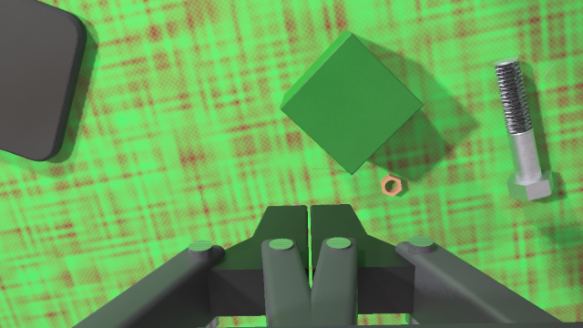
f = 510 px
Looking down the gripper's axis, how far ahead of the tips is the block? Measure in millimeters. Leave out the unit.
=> 96
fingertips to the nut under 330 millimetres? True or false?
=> true
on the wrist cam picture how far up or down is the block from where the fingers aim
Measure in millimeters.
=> up by 12
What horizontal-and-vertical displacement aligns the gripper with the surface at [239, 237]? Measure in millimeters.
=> left by 36, then down by 70
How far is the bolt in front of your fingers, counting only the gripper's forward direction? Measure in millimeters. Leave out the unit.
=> 121
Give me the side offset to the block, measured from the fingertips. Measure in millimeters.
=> right by 17
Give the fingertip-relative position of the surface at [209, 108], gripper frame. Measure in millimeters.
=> left by 49, then up by 0, then forward by 139
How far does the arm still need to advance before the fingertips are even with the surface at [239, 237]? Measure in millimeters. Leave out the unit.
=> 137
